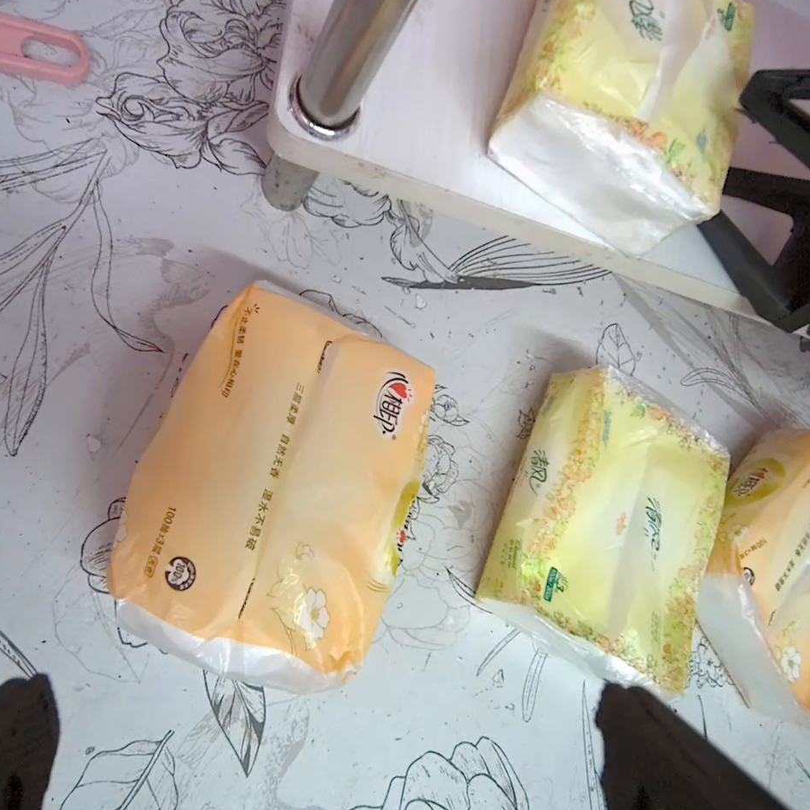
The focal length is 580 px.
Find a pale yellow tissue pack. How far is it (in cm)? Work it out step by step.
Pixel: (278, 477)
Edges: (152, 440), (399, 548)
Apparent size = √((399 - 152)² + (548 - 440)²) = 270 px
True size ≈ 10.3 cm
Distance = focal length × true size / apparent size = 580 × 10.3 / 270 = 22.1 cm
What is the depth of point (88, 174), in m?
0.265
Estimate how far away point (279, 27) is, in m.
0.315
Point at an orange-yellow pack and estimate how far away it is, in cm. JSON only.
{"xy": [806, 571], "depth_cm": 31.1}
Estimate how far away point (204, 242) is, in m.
0.277
